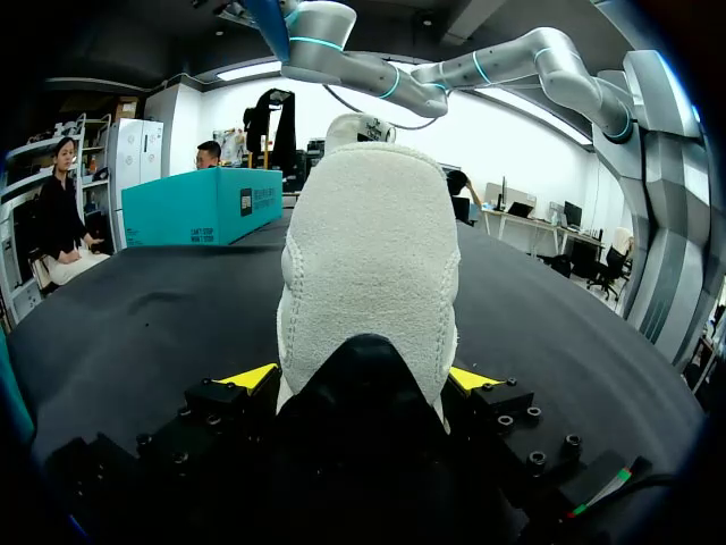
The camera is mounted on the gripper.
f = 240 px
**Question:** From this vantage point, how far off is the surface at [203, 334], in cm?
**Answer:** That's 16 cm.

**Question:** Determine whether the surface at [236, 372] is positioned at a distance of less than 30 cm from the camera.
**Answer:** Yes

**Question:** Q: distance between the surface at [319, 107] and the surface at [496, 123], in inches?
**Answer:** approx 100 in

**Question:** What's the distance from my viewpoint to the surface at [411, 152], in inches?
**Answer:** 3 in from the camera.

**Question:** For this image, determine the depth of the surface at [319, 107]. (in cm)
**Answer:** About 256 cm from the camera.

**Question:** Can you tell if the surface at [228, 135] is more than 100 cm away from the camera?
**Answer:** Yes

